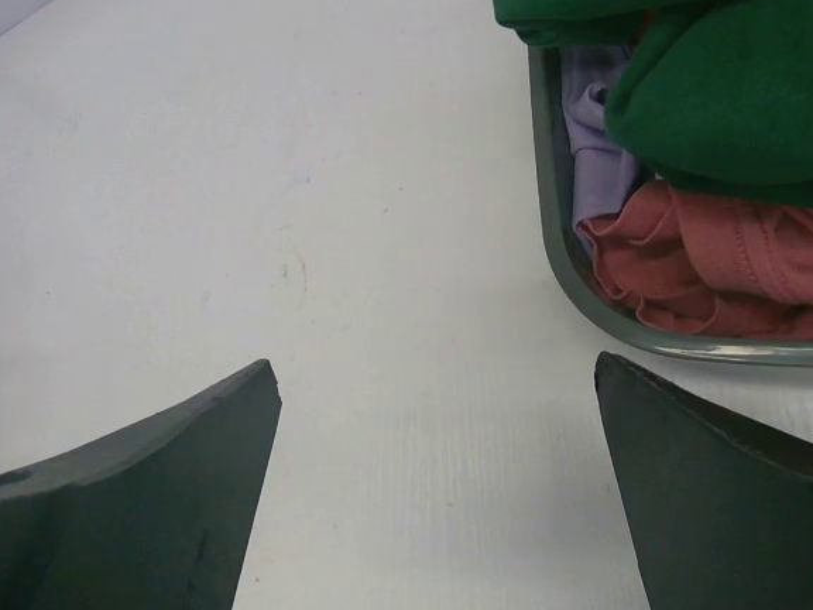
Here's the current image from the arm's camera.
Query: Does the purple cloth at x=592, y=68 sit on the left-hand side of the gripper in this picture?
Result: Nope.
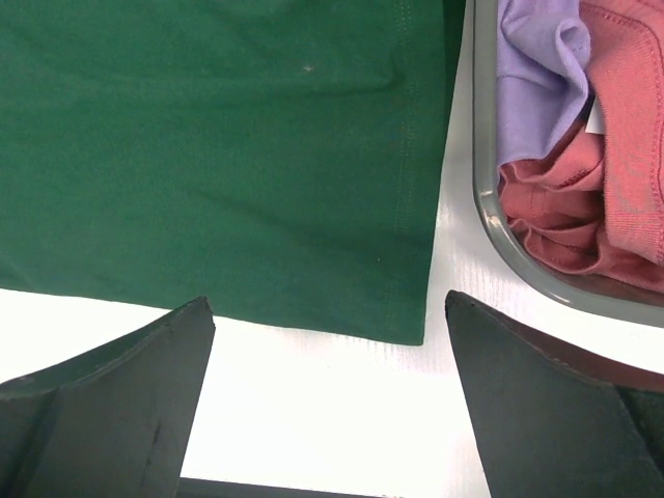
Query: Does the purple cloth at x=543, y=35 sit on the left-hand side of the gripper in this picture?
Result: Nope.
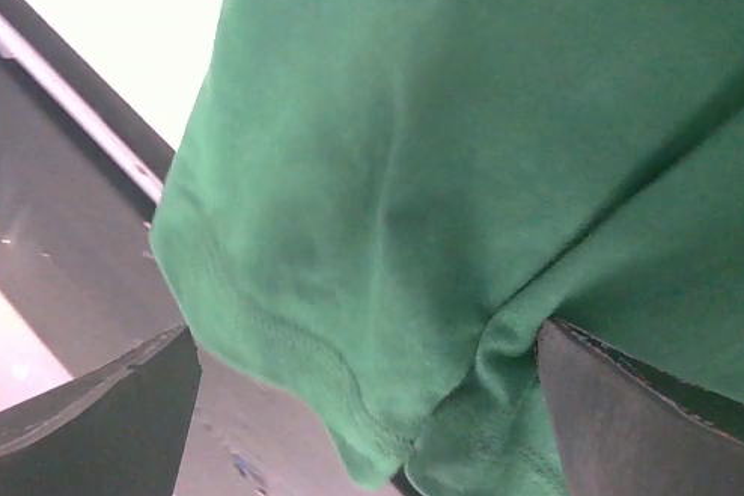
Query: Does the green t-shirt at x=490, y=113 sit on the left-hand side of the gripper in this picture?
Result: Nope.
